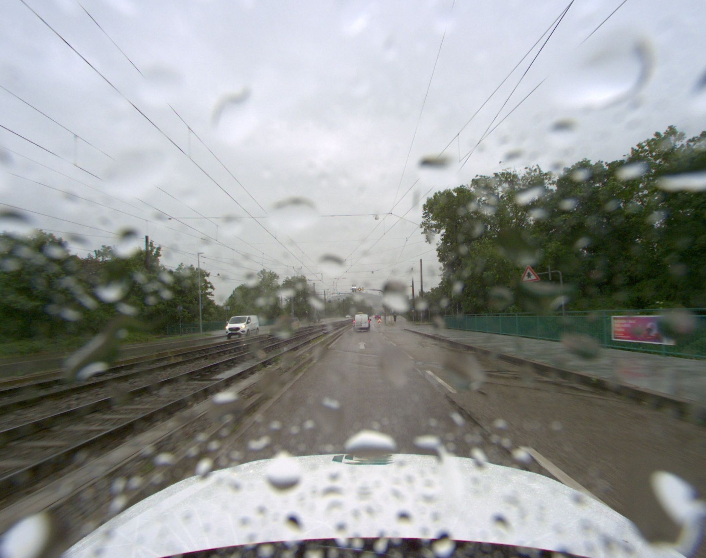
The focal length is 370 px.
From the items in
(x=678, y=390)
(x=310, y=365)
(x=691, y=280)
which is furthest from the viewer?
(x=691, y=280)

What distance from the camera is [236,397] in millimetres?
6298

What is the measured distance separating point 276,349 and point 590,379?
14428mm

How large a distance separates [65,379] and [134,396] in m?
4.11

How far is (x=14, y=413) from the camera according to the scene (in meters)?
6.37

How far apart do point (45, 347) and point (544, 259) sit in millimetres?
36533

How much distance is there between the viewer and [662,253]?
27013 millimetres

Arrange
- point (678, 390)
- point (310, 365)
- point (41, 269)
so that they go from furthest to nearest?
point (41, 269) → point (310, 365) → point (678, 390)

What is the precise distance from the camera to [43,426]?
5.25 meters

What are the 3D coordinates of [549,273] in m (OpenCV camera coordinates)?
(19.02, -0.47, 35.31)

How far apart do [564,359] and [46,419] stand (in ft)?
37.8

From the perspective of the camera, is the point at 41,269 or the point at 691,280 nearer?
the point at 41,269

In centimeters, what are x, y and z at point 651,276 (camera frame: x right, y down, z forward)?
(2810, -15, 3431)

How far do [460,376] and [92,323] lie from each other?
36.0m

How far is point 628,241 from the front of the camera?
3378 centimetres

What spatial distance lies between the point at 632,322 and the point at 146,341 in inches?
1150

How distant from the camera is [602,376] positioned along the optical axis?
24.1ft

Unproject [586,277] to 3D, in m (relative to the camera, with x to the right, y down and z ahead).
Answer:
(21.54, -0.05, 33.55)

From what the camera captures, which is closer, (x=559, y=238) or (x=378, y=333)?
(x=559, y=238)

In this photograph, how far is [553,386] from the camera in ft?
24.3

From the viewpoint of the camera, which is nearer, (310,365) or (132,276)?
(310,365)

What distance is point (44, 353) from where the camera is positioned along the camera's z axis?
61.7 feet

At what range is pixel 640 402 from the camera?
5999mm
